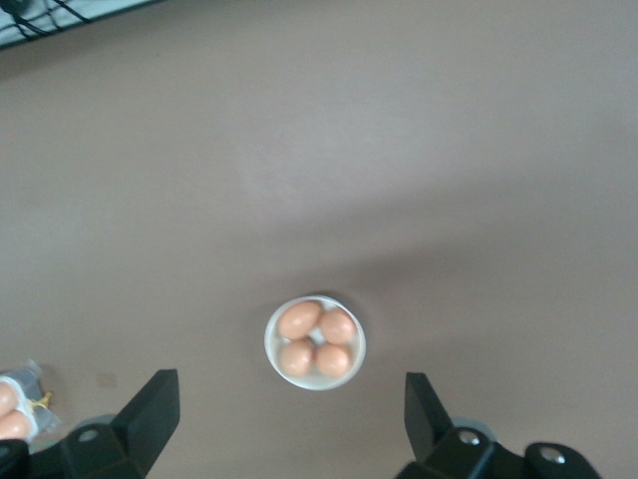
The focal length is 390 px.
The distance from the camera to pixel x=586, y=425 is 495 millimeters.
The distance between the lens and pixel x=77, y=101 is 495 millimeters.
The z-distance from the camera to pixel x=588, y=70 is 436 millimeters.
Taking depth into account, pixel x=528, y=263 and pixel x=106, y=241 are 550 millimeters apart.
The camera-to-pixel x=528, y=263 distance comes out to 473 millimeters.
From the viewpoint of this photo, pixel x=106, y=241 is 520 millimeters away.
